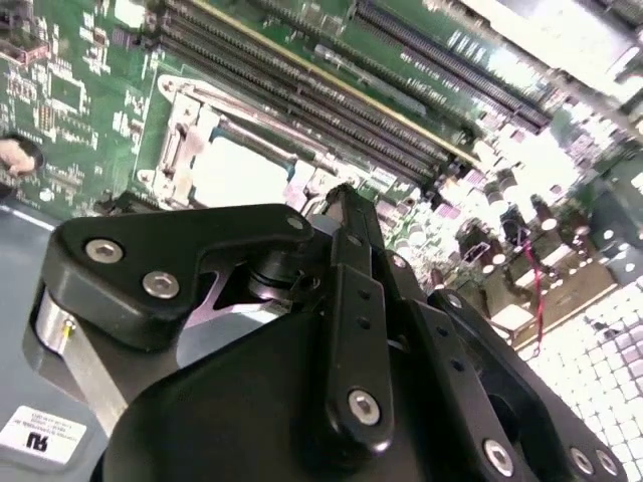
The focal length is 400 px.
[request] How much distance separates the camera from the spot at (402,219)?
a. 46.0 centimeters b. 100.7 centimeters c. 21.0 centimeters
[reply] c
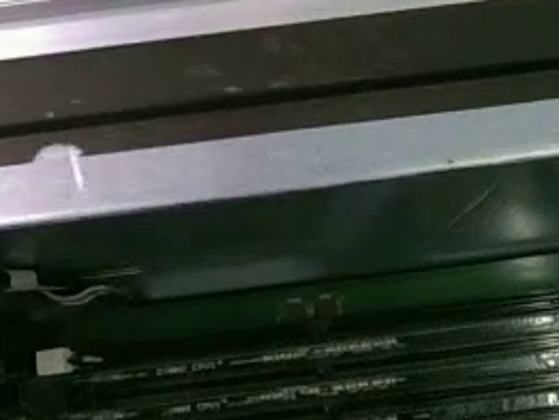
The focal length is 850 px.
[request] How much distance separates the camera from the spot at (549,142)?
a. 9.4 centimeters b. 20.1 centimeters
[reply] a
